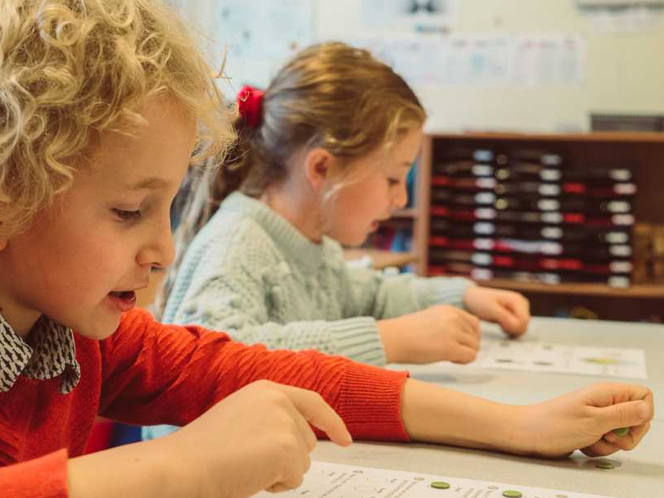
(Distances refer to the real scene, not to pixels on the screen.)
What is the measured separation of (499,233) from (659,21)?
1.18m

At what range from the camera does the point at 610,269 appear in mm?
4482

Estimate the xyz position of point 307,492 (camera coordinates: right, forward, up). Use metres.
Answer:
(-0.02, 0.82, -0.18)

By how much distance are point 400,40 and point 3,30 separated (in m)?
4.47

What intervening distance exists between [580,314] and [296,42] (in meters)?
1.89

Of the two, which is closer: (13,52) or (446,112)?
(13,52)

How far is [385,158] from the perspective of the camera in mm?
1730

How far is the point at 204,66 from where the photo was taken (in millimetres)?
896

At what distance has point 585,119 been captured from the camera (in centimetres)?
492

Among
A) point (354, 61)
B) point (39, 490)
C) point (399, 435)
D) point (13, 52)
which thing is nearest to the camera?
point (39, 490)

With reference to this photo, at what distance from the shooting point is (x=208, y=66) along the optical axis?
2.99ft

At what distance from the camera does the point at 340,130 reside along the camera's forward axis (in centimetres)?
170

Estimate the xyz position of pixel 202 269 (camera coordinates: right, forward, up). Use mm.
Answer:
(-176, 1480, -27)

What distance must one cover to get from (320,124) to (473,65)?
346cm

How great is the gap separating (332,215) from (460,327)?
41cm

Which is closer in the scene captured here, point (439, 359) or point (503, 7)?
point (439, 359)

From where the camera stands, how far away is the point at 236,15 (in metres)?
5.29

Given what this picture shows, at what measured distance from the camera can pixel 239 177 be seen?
1775 mm

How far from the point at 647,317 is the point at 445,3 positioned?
5.38 feet

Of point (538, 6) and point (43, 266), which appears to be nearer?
point (43, 266)

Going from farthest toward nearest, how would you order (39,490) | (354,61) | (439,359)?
(354,61) → (439,359) → (39,490)

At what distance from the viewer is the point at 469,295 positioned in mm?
1796

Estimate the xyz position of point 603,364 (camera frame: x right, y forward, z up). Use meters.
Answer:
(0.35, 1.47, -0.15)
